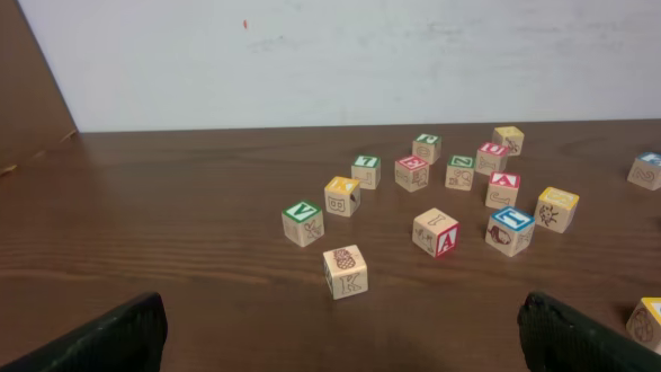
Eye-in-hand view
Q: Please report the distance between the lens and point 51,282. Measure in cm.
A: 35.0 cm
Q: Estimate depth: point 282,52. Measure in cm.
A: 57.3 cm
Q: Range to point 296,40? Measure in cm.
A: 56.1 cm
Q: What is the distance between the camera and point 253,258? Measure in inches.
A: 14.1 in
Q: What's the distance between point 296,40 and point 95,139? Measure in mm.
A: 400 mm
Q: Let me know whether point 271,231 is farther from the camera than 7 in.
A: yes
